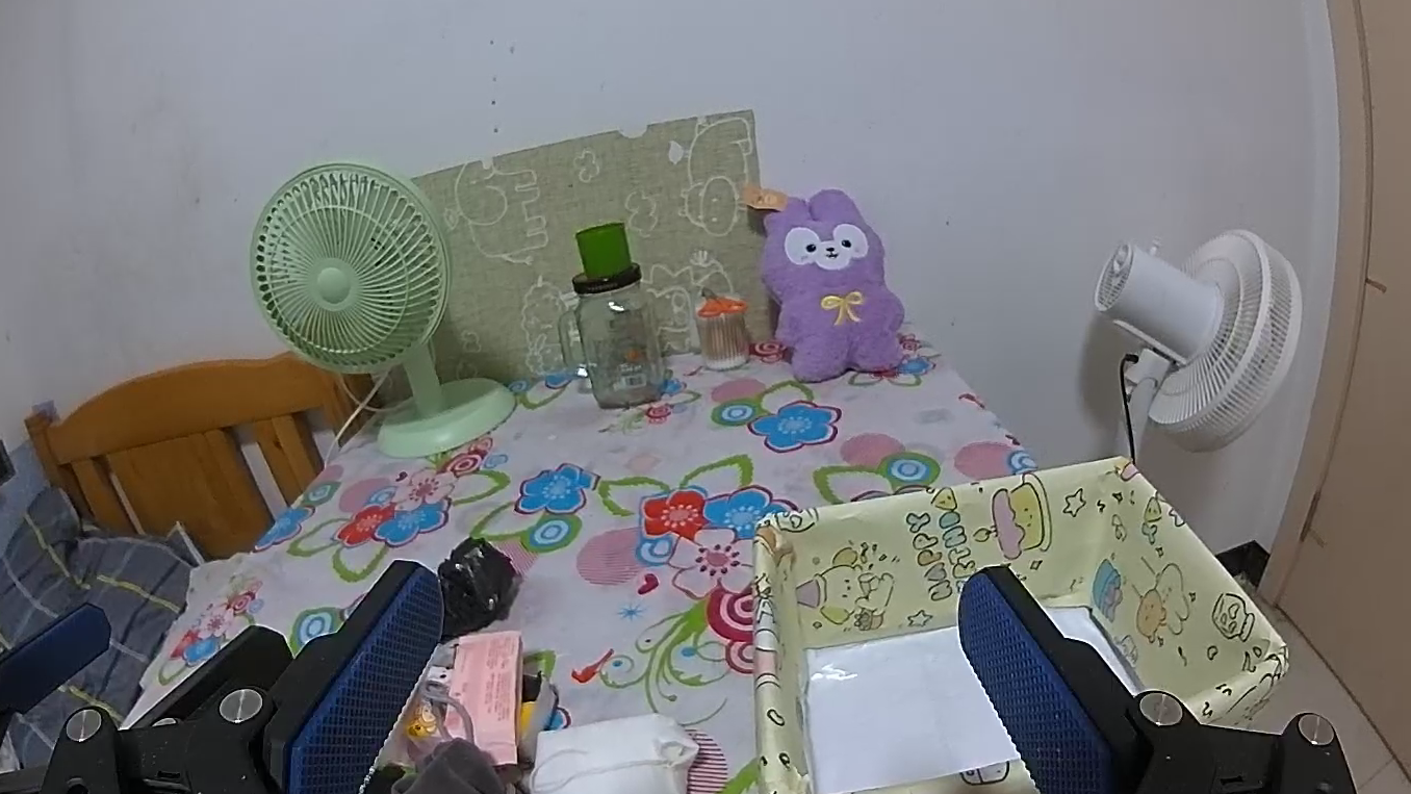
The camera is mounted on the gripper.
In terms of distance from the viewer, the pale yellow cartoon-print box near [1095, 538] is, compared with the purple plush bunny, closer.
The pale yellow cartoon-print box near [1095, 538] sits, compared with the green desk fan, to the right in the photo.
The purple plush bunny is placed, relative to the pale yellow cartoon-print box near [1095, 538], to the left in this shot.
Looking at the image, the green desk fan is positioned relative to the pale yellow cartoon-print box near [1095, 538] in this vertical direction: up.
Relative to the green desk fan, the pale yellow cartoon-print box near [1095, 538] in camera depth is closer.
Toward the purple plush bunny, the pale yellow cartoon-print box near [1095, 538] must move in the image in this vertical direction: up.
